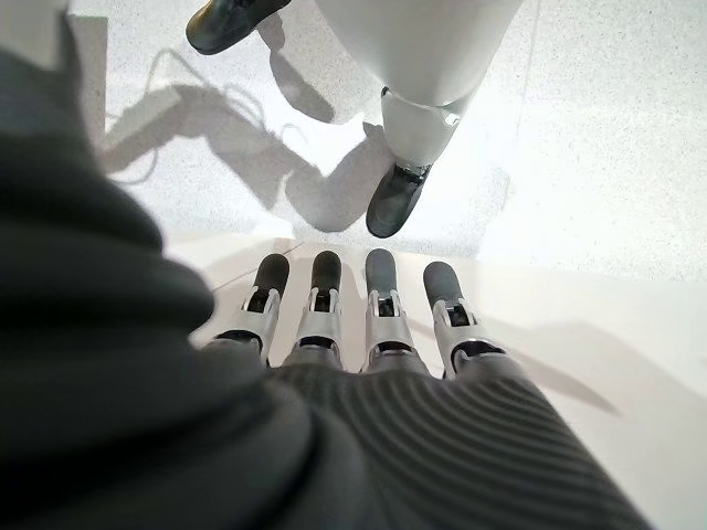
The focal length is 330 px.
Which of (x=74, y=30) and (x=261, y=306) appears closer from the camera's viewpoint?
(x=261, y=306)

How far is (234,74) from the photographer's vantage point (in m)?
0.49

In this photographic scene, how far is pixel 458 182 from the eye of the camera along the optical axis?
0.47 meters

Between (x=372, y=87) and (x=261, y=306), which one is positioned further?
(x=372, y=87)

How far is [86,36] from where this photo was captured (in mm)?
501

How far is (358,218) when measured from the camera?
495 millimetres

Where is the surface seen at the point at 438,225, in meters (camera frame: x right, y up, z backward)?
(0.167, 0.063, -0.484)

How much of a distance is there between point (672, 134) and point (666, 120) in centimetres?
1.9

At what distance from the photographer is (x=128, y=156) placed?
20.57 inches

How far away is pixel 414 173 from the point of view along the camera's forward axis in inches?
16.83

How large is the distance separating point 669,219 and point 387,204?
38.1 centimetres

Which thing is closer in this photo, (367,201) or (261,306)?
(261,306)

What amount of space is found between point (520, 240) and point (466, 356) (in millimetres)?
465

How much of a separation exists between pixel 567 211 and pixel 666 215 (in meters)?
0.13

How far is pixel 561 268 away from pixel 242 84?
1.746ft

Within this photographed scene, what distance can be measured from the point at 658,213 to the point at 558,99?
20.6 cm

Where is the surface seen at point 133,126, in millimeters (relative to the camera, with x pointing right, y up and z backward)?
(-300, 223, -515)

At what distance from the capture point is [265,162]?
49.9 cm

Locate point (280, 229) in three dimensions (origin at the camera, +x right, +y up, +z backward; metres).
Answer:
(-0.069, 0.061, -0.510)

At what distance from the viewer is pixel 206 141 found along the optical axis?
0.51m

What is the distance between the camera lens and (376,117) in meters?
0.47
